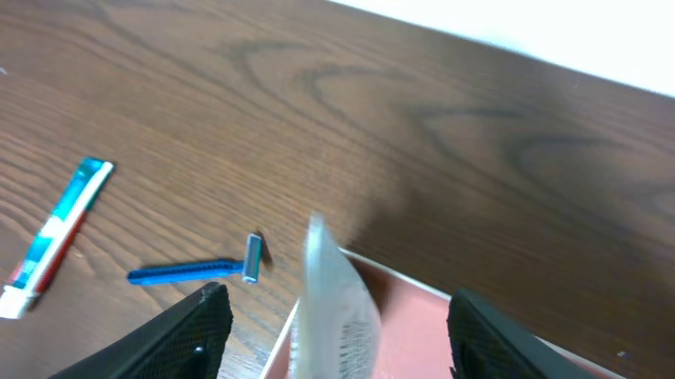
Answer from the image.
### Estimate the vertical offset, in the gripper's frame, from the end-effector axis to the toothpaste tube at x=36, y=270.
Down 4.2 inches.

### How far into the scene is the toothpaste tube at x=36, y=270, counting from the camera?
Around 11.0 inches.

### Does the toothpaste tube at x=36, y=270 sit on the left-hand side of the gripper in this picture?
Yes.

